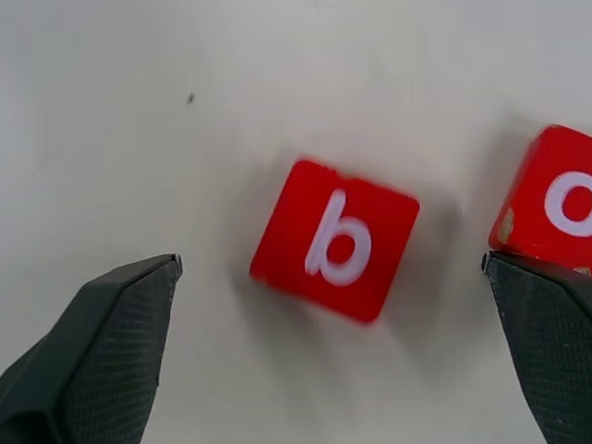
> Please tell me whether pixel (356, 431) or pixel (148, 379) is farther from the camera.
Pixel (356, 431).
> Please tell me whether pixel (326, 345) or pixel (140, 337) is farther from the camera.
Pixel (326, 345).
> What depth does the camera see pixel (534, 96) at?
11.1 cm.
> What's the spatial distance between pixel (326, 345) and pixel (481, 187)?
5.5 cm.
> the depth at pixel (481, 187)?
11.0 cm.
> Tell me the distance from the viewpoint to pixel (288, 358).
11.2 cm.
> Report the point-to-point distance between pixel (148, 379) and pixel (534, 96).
11.1 cm.
